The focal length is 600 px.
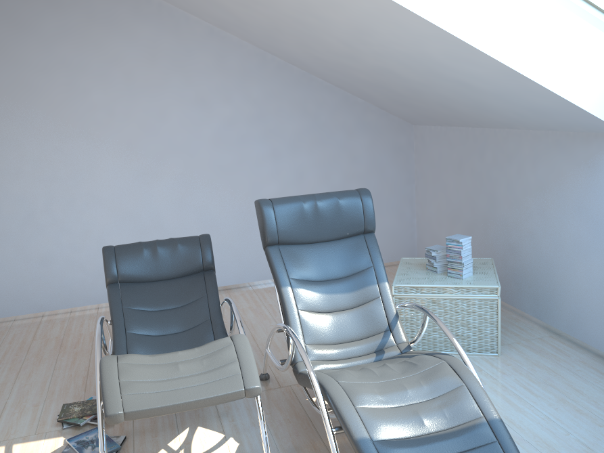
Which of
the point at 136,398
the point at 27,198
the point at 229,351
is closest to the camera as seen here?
the point at 136,398

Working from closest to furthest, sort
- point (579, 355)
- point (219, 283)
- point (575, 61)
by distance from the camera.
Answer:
point (575, 61)
point (579, 355)
point (219, 283)

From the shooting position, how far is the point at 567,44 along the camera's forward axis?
3.41 m

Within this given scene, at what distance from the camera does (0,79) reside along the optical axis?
522 centimetres

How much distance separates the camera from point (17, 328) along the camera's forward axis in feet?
17.7

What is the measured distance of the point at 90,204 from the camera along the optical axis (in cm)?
561

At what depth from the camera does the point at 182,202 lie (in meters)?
5.85

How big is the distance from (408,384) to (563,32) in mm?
2167

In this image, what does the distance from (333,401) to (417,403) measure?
0.38m

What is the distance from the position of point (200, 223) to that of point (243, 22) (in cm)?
199

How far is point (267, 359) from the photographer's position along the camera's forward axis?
3920 mm

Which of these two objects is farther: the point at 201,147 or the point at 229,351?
the point at 201,147

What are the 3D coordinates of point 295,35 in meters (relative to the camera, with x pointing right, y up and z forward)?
(-0.05, 1.49, 4.67)

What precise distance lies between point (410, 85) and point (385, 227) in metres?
2.11

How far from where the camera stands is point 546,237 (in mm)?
4478

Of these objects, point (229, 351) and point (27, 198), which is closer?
point (229, 351)

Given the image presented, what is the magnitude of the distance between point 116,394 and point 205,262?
67.2 inches

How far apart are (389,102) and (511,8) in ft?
8.09

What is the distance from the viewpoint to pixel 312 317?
3466 mm

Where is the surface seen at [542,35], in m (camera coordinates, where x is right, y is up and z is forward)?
(1.35, 1.07, 3.35)

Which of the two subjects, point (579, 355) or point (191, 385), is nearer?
point (191, 385)

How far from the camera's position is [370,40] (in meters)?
3.94

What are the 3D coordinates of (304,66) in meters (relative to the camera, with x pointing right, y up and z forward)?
(0.03, 1.53, 5.73)
